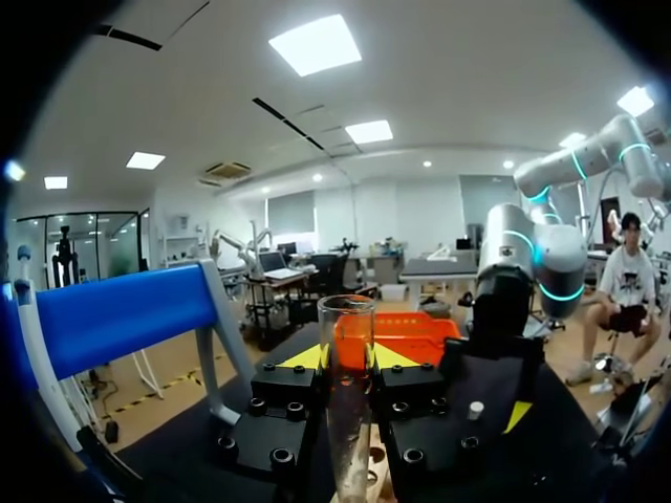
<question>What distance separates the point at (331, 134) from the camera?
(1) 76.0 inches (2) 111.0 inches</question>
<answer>(2) 111.0 inches</answer>
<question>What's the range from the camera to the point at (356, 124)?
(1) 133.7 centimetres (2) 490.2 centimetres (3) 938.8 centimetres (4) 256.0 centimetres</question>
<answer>(4) 256.0 centimetres</answer>
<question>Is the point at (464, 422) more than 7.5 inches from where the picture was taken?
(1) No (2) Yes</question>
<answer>(2) Yes</answer>
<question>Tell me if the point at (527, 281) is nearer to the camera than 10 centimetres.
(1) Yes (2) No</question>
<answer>(2) No</answer>
